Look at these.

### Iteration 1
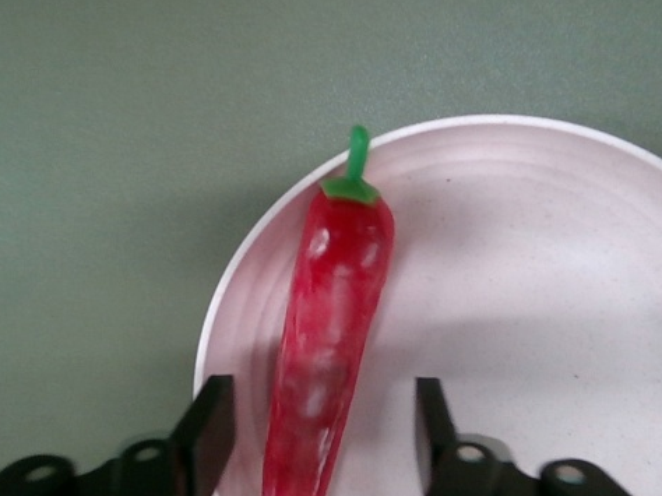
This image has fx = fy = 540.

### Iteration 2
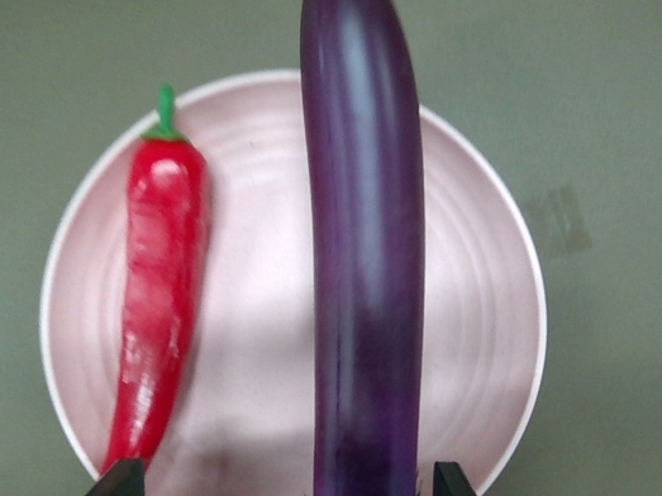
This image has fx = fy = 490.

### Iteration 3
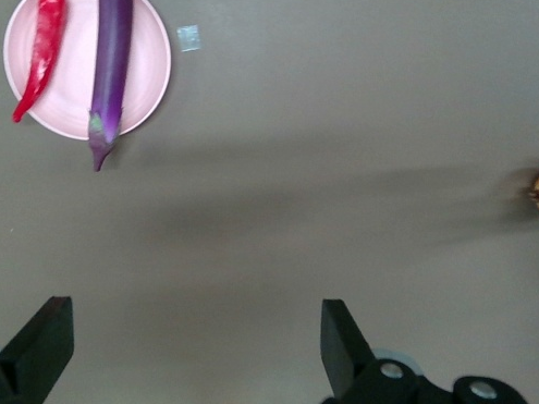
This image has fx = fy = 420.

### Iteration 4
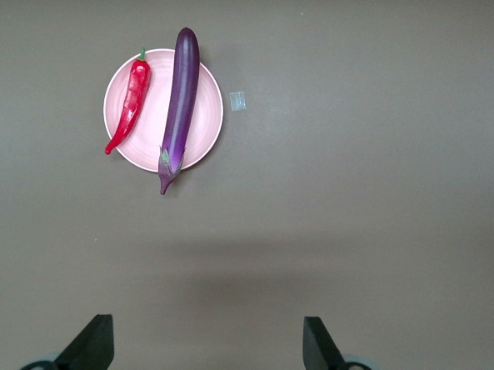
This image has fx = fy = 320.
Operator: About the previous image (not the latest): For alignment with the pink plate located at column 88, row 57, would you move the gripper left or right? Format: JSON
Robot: {"result": "left"}
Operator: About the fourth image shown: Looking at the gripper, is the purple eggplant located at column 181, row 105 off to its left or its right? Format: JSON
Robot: {"result": "left"}
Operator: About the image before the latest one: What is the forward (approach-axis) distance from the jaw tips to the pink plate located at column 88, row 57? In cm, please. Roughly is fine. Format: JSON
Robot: {"result_cm": 38}
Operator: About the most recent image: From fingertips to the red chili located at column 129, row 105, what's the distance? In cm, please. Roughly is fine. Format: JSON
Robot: {"result_cm": 45}
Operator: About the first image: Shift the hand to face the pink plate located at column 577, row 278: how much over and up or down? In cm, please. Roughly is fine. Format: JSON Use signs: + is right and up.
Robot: {"right_cm": 9, "up_cm": 3}
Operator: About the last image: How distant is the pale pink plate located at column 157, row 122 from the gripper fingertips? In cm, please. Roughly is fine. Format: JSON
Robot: {"result_cm": 45}
